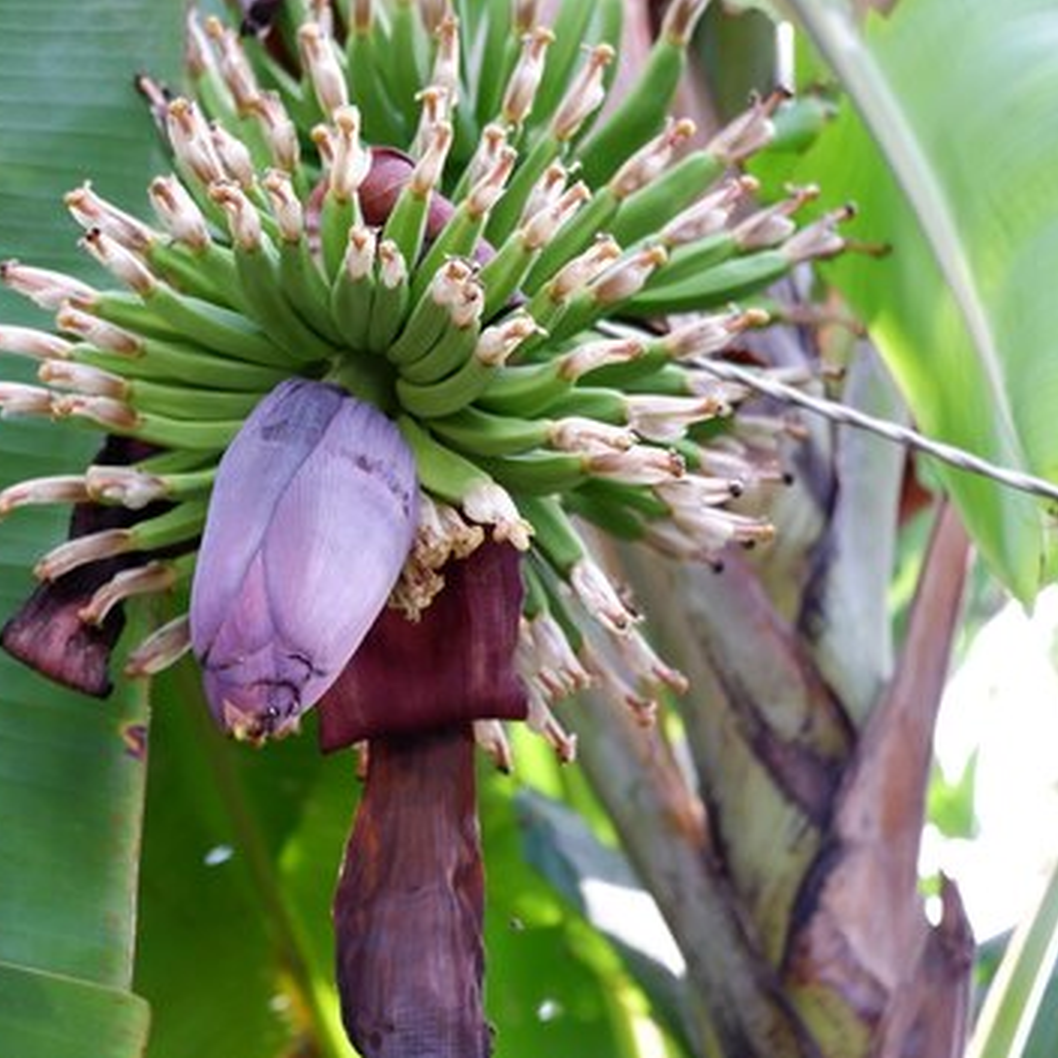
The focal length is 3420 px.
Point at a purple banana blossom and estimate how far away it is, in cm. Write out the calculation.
Position in the image: (299, 551)
Edges: (241, 734), (344, 392)
Span in pixels = √((344 - 241)² + (734 - 392)²) = 357 px
True span ≈ 15.4 cm
Depth = focal length × true span / span in pixels = 3420 × 15.4 / 357 = 147.5 cm
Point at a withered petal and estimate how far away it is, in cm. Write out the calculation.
Position in the image: (73, 593)
Edges: (52, 680), (133, 440)
Span in pixels = √((133 - 52)² + (680 - 440)²) = 253 px
True span ≈ 12.2 cm
Depth = focal length × true span / span in pixels = 3420 × 12.2 / 253 = 164.9 cm
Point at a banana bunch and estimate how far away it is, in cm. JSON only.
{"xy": [419, 320], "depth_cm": 155.8}
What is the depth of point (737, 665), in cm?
193.1
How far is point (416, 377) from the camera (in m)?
1.588
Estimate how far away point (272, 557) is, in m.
1.466
